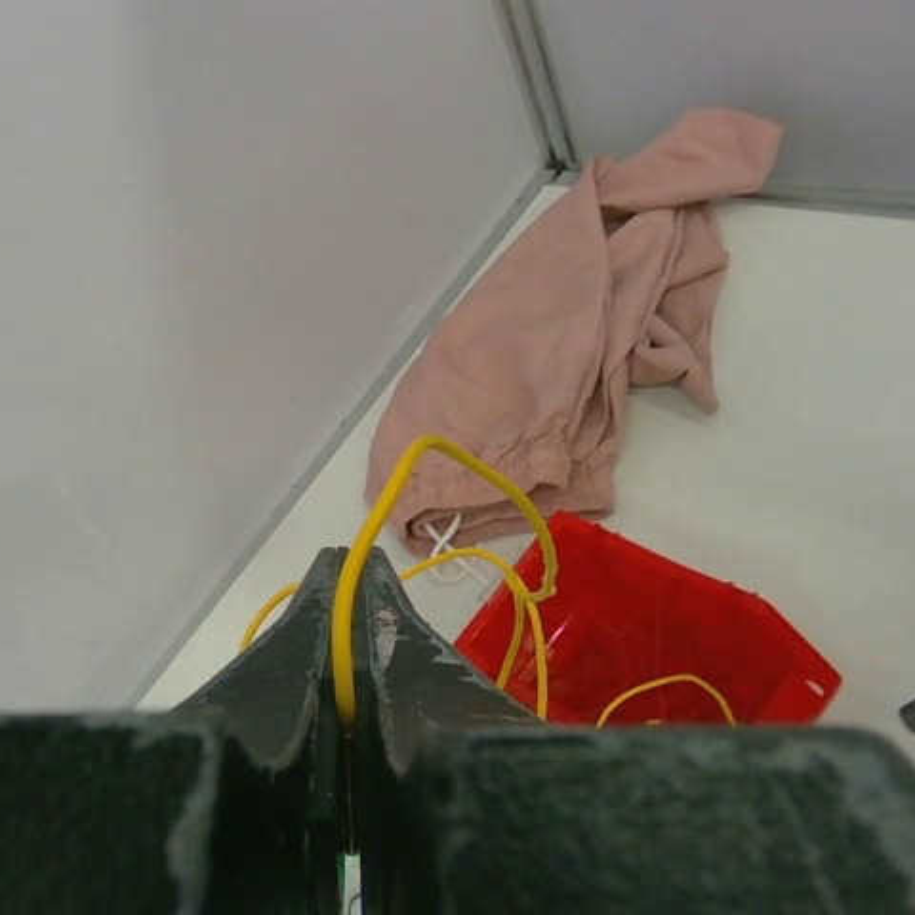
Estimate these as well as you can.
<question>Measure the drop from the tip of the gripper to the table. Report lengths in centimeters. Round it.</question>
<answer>41 cm</answer>
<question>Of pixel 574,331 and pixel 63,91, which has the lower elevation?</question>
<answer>pixel 574,331</answer>
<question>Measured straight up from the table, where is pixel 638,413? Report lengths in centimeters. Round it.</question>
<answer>0 cm</answer>
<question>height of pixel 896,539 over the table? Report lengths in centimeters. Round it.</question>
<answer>0 cm</answer>
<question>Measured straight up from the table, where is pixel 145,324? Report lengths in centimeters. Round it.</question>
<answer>21 cm</answer>
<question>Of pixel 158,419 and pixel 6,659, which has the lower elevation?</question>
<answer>pixel 6,659</answer>
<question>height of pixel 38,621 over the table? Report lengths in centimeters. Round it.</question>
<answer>11 cm</answer>
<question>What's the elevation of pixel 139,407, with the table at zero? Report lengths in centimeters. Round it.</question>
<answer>17 cm</answer>
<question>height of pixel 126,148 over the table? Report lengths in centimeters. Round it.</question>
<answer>32 cm</answer>
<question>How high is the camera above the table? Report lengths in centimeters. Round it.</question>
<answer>52 cm</answer>
